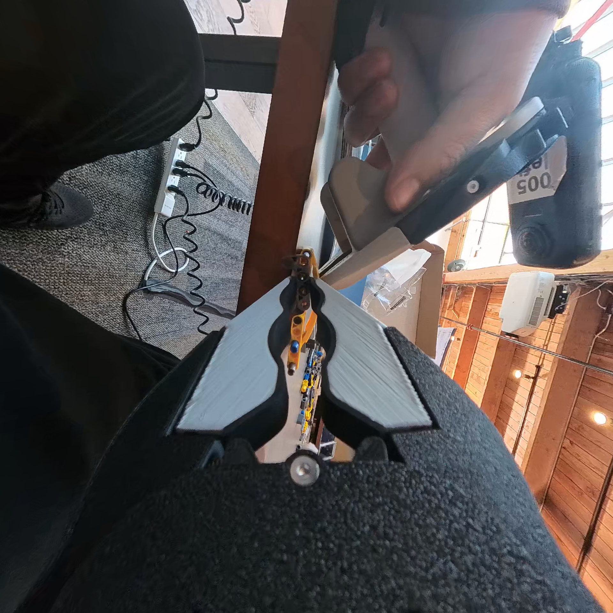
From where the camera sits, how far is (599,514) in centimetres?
247.9

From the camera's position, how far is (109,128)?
16.1 centimetres

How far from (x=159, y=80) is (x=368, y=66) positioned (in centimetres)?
13.9

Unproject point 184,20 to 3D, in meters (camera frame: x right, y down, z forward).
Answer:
(-0.085, -0.199, 0.179)

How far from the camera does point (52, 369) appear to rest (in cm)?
11.1

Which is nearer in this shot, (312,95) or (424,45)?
(424,45)

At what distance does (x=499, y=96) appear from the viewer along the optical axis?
11.2 cm

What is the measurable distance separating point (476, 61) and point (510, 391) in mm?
5272

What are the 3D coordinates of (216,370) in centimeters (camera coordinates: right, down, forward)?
(-2.7, 2.0, 7.9)

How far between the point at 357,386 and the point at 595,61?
0.676 ft

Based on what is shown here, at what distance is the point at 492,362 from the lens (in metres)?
4.26

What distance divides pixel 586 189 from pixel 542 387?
4.67m

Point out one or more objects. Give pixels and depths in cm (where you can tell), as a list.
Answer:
- cardboard box (421, 298): 74.0 cm
- assembly (297, 335)
- wooden table leg (288, 132): 15.1 cm

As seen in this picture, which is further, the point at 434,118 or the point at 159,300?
the point at 159,300

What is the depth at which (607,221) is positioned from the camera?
11.930 feet

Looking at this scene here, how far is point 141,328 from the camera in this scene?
0.95 meters

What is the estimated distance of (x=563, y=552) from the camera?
9.115ft

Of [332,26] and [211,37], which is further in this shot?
[211,37]
